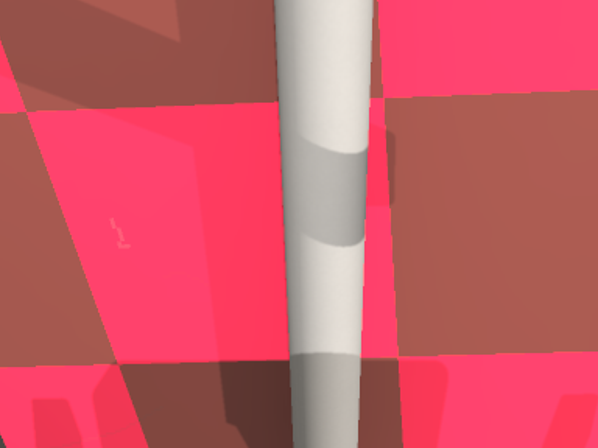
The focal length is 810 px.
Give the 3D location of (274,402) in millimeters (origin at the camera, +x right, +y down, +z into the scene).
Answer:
(-5, 37, 165)

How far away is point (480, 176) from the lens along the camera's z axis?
0.423 ft

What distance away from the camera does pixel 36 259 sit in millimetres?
148

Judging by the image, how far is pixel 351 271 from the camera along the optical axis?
12.9 cm

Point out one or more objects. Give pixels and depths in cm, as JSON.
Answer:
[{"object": "marker", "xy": [324, 145], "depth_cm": 11.4}]

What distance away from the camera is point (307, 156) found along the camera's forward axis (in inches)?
4.54

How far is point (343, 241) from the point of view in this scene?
12.4cm

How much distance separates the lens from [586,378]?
0.502 feet

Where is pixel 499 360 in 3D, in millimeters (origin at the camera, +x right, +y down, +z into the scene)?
(39, 26, 152)

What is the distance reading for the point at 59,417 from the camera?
173 mm

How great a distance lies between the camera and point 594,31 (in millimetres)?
113
